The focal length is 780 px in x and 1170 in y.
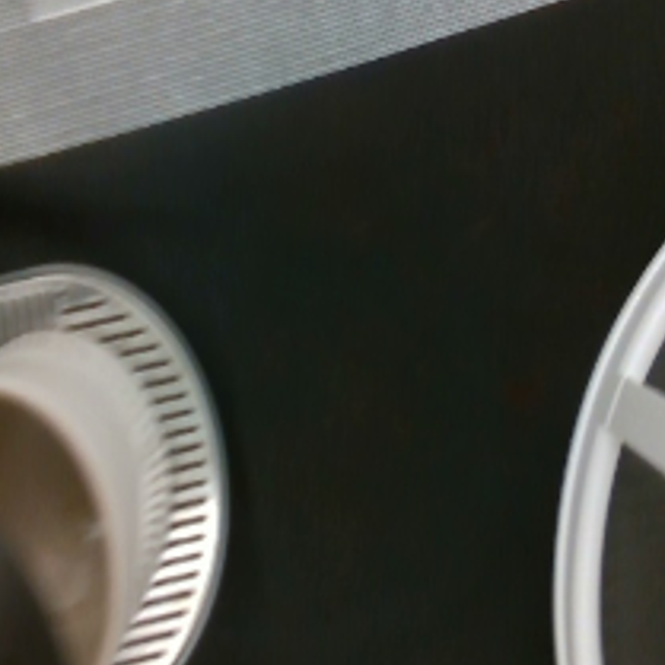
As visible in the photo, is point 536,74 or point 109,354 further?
point 536,74

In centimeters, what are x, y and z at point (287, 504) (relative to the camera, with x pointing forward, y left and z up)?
(39.8, 2.3, -5.8)

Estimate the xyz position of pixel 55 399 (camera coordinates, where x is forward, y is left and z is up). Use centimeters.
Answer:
(28.7, 10.0, -1.6)

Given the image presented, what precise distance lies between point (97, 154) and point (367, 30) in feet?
0.453

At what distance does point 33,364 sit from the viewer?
0.309 meters

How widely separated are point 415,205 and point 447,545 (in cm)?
11.8

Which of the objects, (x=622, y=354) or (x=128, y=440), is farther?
(x=622, y=354)

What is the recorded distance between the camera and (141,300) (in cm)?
36.6

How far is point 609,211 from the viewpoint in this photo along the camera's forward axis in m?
0.398

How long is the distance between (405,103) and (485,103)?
0.132 ft

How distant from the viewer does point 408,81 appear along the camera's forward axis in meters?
0.390

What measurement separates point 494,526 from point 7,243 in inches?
10.21

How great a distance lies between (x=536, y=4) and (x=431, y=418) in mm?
148

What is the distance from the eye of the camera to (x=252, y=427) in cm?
39.5

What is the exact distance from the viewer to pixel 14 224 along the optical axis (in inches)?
15.07

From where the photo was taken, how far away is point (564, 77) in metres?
0.393

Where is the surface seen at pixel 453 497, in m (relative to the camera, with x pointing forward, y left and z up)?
(0.403, -0.062, -0.057)

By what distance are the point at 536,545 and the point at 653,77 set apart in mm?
169

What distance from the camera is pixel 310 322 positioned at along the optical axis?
0.394m

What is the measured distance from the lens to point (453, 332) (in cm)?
39.8
